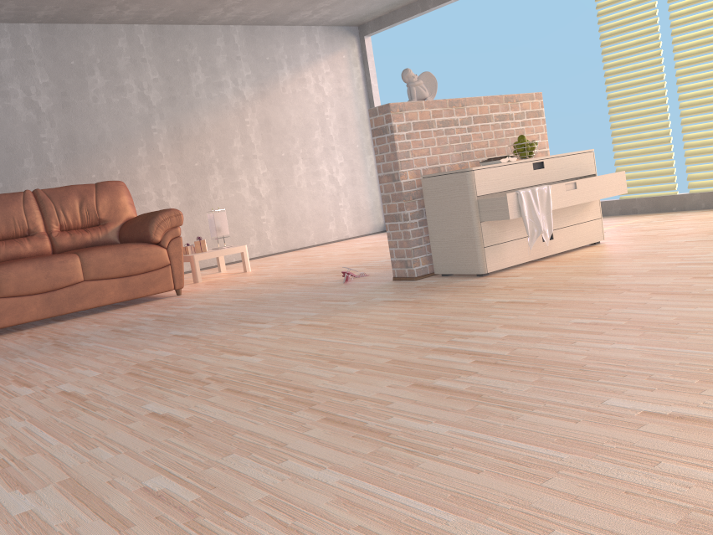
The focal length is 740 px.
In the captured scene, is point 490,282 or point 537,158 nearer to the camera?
point 490,282

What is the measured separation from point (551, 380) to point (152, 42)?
20.7 ft

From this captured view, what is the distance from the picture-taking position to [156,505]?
1.61 metres

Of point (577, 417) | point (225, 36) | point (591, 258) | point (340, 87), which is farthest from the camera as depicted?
point (340, 87)

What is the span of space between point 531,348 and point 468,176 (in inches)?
71.8

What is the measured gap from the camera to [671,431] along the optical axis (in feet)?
5.17

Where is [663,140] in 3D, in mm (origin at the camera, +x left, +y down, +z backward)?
(-2536, -1052, -6128)

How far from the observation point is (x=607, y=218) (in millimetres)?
6471

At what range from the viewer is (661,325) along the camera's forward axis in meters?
2.48

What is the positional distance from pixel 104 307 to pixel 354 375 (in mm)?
3629

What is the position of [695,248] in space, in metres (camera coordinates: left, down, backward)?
(-1.84, -0.10, -4.02)

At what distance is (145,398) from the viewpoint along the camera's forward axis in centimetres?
256

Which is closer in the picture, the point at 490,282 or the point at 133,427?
the point at 133,427

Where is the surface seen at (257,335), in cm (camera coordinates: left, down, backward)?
(46, 31, -344)

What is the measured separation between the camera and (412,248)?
14.5 feet

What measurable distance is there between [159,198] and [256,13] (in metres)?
2.10

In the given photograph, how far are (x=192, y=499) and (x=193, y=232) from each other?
6.10 meters

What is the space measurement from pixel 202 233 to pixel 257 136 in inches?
48.8

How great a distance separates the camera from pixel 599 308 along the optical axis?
2.88 metres

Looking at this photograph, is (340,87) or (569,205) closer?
(569,205)

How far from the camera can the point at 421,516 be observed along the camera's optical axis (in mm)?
1365

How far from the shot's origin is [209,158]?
7.62 metres

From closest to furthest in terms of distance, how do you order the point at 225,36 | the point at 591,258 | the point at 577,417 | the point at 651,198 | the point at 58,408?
1. the point at 577,417
2. the point at 58,408
3. the point at 591,258
4. the point at 651,198
5. the point at 225,36
